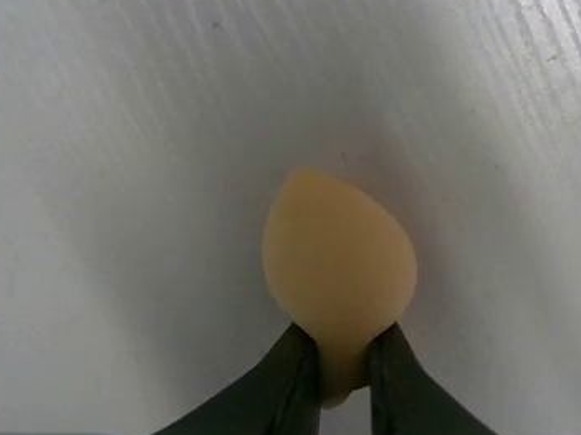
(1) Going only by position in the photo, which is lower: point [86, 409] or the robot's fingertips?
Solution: point [86, 409]
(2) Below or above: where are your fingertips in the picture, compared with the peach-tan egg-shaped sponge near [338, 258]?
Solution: below
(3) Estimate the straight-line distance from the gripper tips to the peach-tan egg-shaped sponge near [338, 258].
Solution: 25 millimeters
